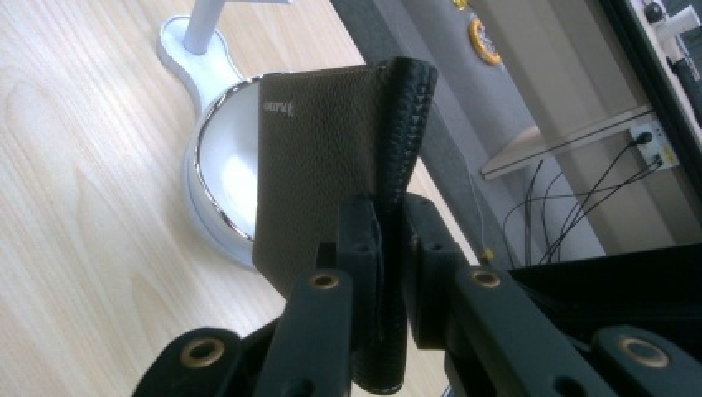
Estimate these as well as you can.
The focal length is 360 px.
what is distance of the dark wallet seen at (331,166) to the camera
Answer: The dark wallet seen at (331,166) sits about 0.4 ft away.
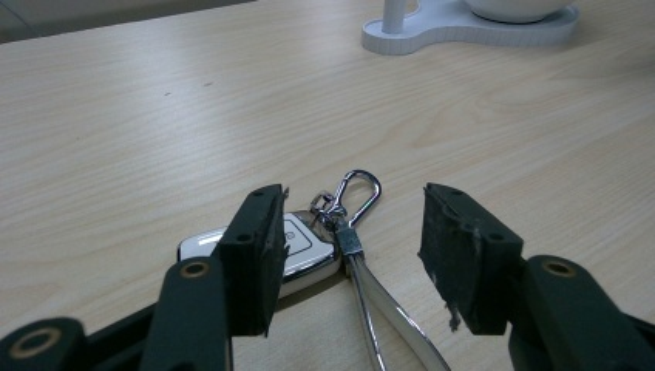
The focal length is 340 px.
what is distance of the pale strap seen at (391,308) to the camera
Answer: The pale strap seen at (391,308) sits about 0.4 ft away.
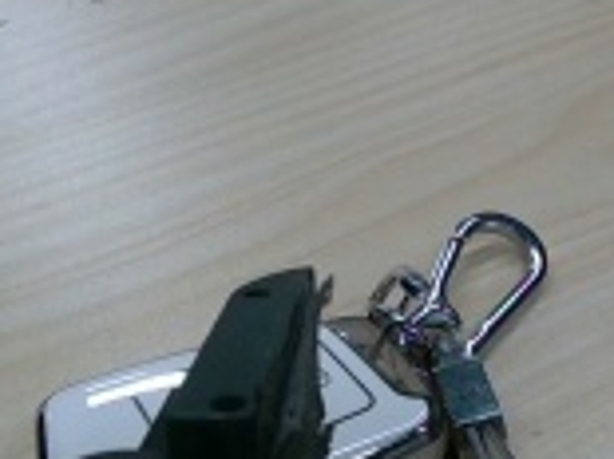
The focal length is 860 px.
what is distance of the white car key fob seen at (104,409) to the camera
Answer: The white car key fob seen at (104,409) sits about 0.5 ft away.
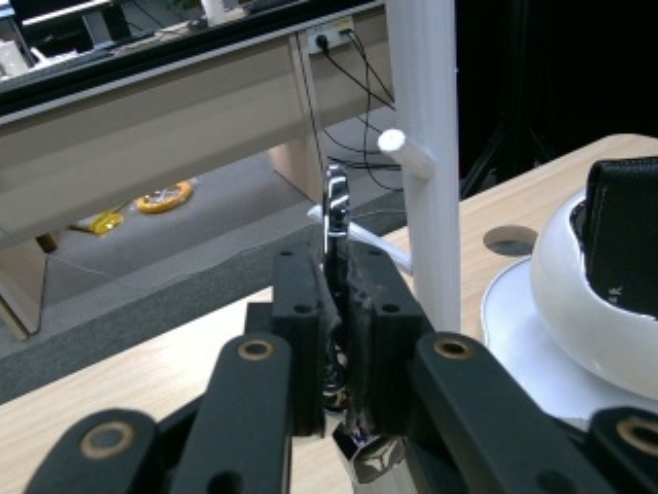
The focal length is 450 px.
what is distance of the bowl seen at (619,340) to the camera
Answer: The bowl seen at (619,340) sits about 0.7 ft away.
